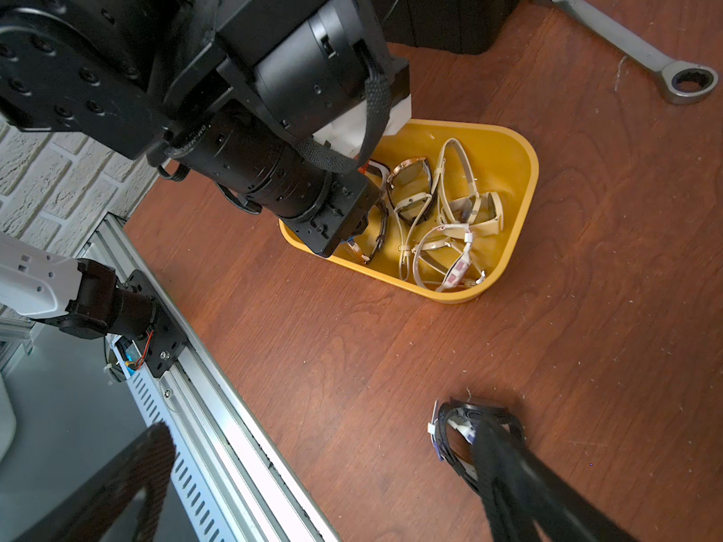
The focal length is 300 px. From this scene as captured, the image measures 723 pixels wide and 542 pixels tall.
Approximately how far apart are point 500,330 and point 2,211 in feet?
2.621

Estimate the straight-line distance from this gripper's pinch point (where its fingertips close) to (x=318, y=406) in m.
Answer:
0.257

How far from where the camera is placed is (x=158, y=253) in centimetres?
49.2

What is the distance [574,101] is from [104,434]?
72.4cm

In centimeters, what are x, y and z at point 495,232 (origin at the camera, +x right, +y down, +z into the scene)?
(12.7, -3.5, 31.2)

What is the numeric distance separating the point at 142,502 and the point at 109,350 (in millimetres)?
524

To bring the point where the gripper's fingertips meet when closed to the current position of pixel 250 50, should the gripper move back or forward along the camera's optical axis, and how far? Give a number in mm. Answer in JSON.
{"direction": "forward", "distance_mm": 23}

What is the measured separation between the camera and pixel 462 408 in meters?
0.272

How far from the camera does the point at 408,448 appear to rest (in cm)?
29.6

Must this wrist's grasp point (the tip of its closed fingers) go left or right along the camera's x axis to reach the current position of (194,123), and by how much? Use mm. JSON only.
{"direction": "left", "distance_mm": 70}

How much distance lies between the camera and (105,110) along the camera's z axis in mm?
118

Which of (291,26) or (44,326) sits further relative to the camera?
(44,326)

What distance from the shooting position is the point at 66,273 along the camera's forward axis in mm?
335

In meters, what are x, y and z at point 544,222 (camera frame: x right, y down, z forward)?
(0.176, -0.044, 0.319)

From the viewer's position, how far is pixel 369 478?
0.298 meters

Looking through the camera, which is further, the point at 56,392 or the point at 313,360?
the point at 56,392

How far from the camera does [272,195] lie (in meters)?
0.206

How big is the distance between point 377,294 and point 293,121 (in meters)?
0.233

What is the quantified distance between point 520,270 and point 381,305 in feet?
0.457

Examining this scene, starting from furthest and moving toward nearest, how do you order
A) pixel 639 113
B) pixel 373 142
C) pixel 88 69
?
1. pixel 639 113
2. pixel 373 142
3. pixel 88 69

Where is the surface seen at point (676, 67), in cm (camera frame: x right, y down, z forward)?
(28.7, -17.5, 31.4)

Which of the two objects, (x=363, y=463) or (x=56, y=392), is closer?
(x=363, y=463)

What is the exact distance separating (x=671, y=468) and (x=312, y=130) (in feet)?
1.071

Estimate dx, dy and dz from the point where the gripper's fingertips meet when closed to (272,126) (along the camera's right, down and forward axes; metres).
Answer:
(-0.033, -0.115, 0.048)

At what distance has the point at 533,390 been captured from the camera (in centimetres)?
28.1

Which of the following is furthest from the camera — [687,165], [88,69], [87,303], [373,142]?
[87,303]

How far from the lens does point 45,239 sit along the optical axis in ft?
1.745
